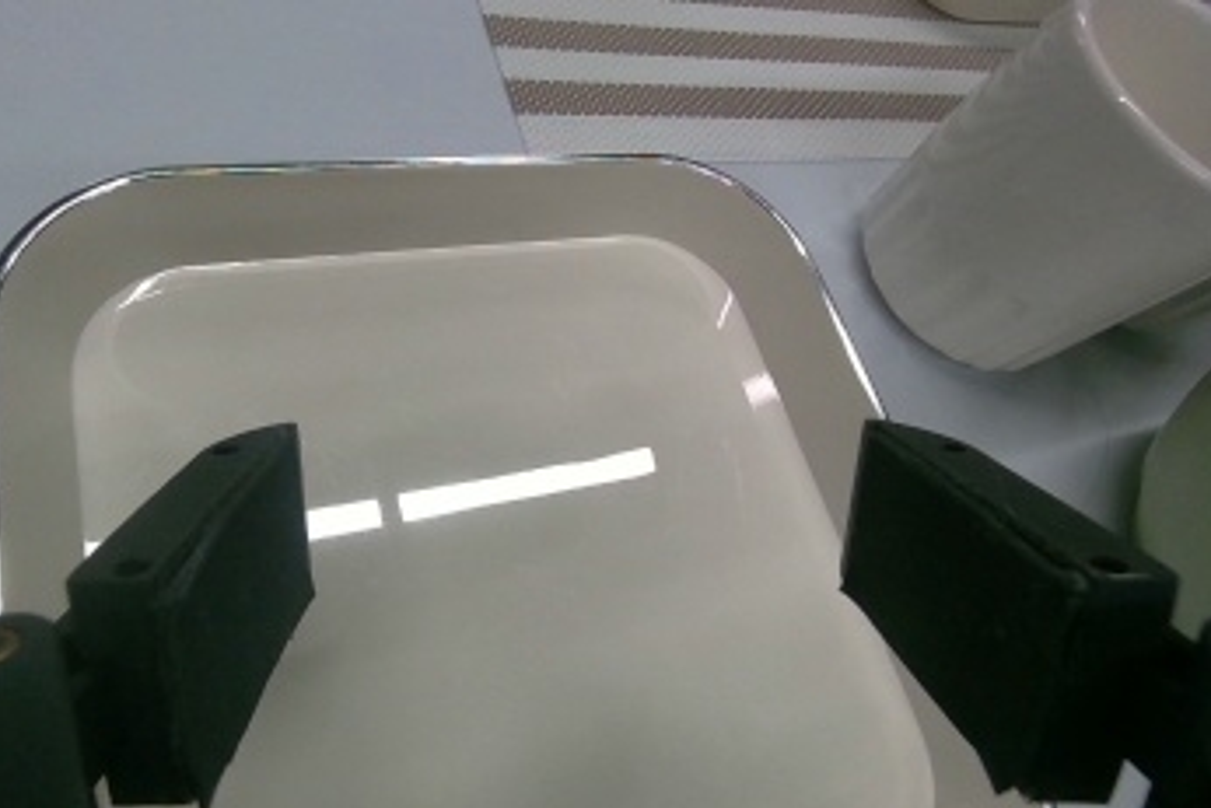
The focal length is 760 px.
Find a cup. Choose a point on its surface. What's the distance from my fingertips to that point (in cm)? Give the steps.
Where the fingertips would meet: at (570, 470), depth ≈ 11.4 cm
Cup: at (1058, 215), depth ≈ 15.1 cm
Forward = object depth - fingertip depth = 15.1 - 11.4 = 3.7 cm
Right of the fingertips ≈ 10.2 cm
Down from the fingertips ≈ -4.9 cm
Total distance = sqrt(forward^2 + right^2 + down^2) = sqrt(3.7^2 + 10.2^2 + (-4.9)^2) = 11.9 cm
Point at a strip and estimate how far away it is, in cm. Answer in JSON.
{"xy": [873, 54], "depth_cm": 24.1}
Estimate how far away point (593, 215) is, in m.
0.164
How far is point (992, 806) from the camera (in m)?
0.123
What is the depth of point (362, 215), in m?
0.145
